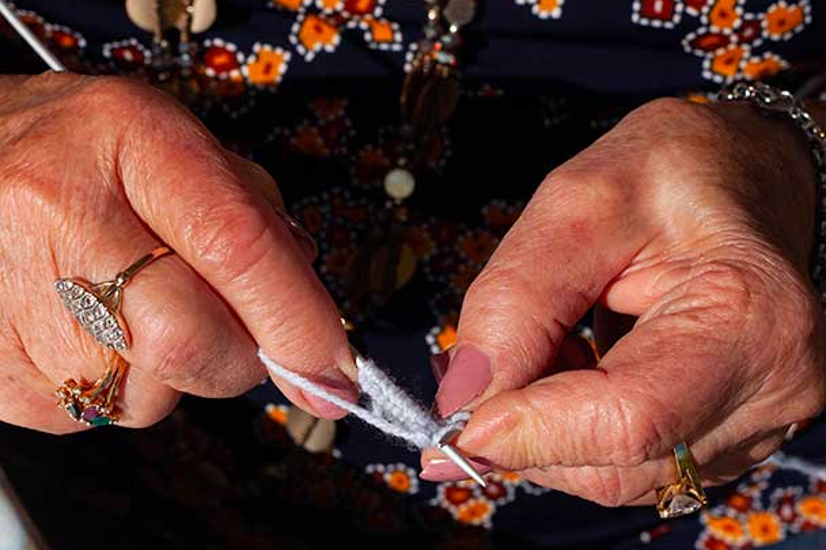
**Distance of the gold ring at pixel (105,302) relative to the metal bead at pixel (169,6) in millimeters? Leave out the unit.**
128

**Tell me the width of the gold ring at pixel (105,302) in the real world. Use millimeters. Leave out the unit.**
21

**Which is nearer in depth, the metal bead at pixel (169,6) or the gold ring at pixel (105,302)?**
gold ring

